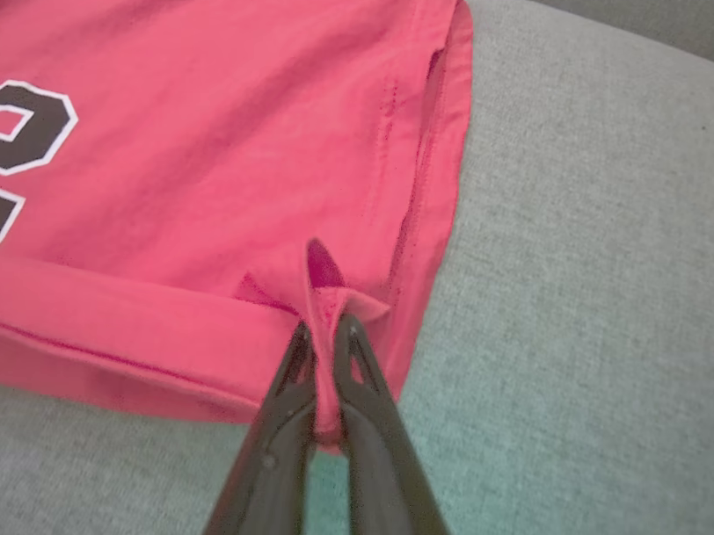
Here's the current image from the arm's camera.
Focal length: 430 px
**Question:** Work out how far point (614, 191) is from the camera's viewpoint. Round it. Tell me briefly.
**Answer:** Looks like 18 centimeters.

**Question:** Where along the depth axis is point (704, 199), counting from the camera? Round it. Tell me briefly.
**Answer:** Somewhere near 19 centimeters.

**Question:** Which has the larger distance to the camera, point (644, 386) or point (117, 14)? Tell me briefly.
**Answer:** Point (117, 14) is the farther one.

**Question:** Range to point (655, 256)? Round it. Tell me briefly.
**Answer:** It's 17 centimeters away.

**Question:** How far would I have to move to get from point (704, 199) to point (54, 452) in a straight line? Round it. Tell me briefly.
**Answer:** 26 centimeters or so.

